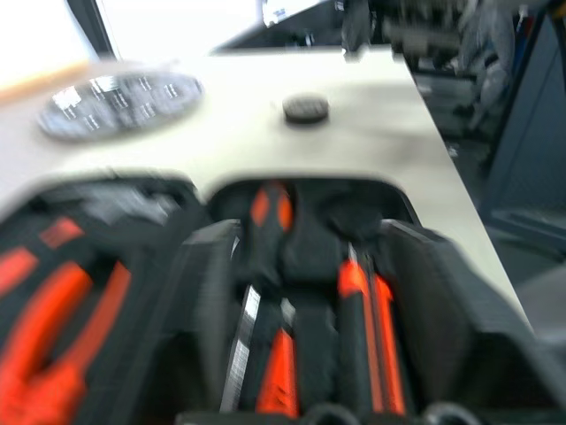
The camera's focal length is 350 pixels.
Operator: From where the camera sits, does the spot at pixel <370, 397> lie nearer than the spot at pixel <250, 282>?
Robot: yes
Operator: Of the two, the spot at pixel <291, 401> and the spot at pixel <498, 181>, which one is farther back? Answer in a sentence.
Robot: That would be the spot at pixel <498, 181>.
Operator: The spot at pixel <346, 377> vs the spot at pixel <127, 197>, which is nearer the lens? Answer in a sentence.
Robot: It looks like the spot at pixel <346, 377> is nearer.
